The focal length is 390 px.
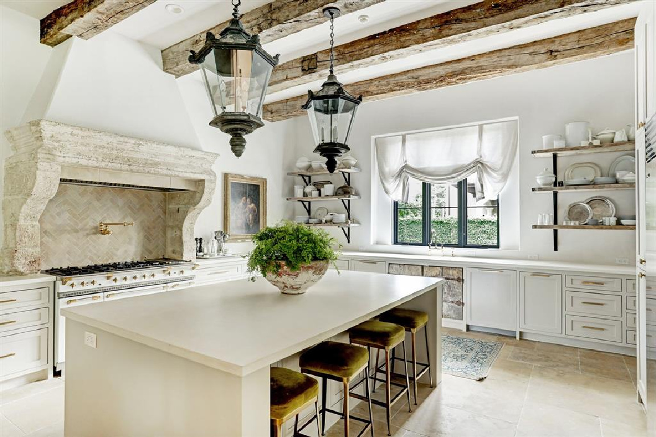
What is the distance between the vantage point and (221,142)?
17.7ft

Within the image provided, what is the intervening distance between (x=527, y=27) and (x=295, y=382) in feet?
11.9

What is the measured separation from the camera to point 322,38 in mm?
3900

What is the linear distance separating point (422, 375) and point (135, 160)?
11.1 ft

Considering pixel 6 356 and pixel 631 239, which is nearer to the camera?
pixel 6 356

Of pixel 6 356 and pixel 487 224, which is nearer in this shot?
pixel 6 356

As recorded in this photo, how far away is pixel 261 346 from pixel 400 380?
2.14 metres

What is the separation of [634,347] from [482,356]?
145 centimetres

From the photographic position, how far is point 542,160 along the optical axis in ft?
15.3

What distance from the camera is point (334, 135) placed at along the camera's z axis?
2246 millimetres

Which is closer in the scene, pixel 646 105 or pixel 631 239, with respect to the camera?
pixel 646 105

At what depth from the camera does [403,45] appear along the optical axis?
140 inches

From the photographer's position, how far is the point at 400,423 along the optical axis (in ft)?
8.38

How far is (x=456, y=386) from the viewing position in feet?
10.3

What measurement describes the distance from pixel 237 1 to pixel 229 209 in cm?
284

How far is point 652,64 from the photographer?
2.18 metres

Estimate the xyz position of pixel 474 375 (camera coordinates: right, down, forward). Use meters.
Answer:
(1.27, 1.37, 3.35)

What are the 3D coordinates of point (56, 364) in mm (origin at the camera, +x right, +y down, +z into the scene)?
(-2342, 1261, 3318)

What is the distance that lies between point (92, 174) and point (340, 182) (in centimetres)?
355

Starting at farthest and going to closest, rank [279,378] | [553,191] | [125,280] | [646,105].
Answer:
1. [553,191]
2. [125,280]
3. [646,105]
4. [279,378]

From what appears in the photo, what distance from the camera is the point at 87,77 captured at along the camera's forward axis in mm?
3607

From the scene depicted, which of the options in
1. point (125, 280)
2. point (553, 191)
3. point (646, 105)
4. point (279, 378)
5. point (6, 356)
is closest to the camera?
point (279, 378)

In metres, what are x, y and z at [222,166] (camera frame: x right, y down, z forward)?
(-1.47, -0.73, 5.38)
